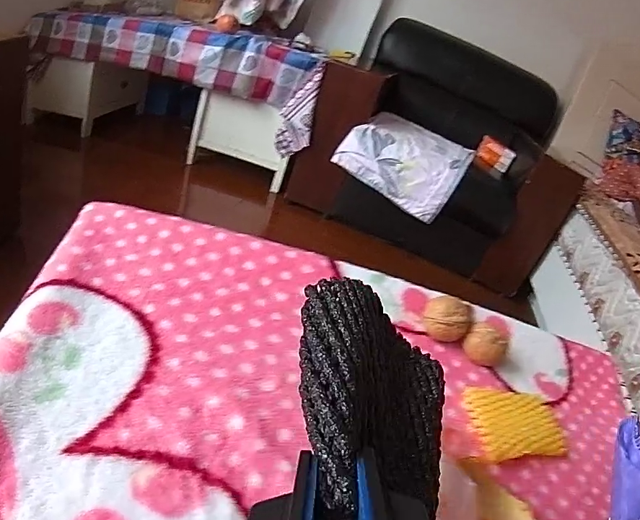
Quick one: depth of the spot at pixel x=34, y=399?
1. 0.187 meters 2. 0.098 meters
1
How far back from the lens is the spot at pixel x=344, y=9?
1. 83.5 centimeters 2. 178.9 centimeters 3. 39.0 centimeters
2
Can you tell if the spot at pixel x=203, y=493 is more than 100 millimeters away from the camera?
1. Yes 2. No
1
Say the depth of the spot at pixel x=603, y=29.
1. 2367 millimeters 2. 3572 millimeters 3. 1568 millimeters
3
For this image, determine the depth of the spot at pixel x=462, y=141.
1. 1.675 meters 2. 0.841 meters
1
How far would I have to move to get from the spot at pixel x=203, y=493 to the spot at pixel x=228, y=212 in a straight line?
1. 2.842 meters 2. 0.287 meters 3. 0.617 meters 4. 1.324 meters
4
